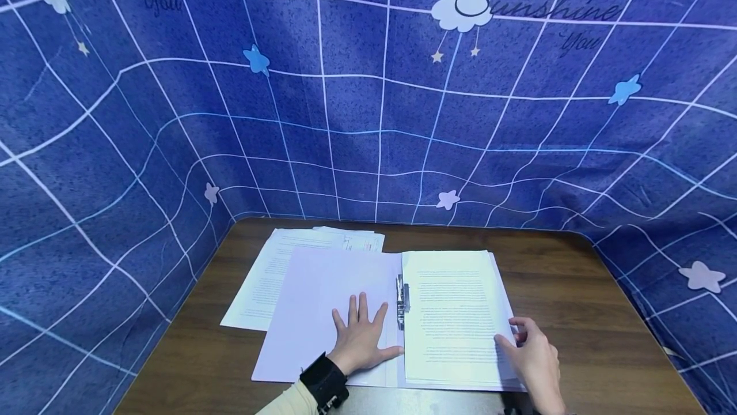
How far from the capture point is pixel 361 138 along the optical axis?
1.757 ft

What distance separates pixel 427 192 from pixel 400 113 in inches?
9.20

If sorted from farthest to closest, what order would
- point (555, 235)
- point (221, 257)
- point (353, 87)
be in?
point (555, 235), point (221, 257), point (353, 87)

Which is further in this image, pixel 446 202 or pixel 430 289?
pixel 446 202

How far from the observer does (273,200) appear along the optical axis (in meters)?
0.749

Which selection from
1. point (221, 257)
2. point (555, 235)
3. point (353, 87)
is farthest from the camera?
point (555, 235)

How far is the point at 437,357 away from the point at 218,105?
0.679 metres

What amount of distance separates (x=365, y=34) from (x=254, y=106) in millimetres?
257

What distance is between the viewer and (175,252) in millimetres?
524

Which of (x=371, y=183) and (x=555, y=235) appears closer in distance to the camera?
(x=371, y=183)

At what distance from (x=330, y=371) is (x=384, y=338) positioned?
0.543 ft

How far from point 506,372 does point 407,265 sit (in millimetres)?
286

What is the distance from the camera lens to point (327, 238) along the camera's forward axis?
2.440 feet

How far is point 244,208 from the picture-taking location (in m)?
0.772

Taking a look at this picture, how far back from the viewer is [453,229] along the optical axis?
0.779m

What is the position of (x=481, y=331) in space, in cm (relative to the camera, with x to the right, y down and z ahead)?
(20.9, 27.0, 54.0)

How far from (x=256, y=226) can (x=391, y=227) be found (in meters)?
0.385

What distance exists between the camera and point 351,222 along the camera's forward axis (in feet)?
2.593

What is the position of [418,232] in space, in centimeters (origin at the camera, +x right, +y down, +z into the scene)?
(12.0, 7.6, 76.3)

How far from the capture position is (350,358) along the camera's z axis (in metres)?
0.443

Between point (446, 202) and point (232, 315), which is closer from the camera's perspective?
point (232, 315)

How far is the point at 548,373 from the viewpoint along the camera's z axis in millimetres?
410

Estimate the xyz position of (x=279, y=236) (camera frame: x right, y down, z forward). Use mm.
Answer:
(-264, 88, 750)
